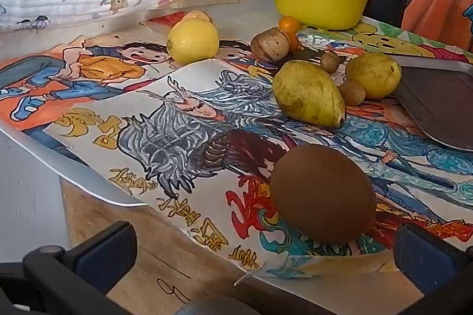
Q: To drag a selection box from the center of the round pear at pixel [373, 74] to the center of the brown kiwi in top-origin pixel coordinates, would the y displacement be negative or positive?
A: positive
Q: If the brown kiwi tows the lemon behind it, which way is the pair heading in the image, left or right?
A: right
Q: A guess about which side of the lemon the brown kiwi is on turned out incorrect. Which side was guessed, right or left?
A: left
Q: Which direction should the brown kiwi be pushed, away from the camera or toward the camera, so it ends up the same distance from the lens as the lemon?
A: away from the camera
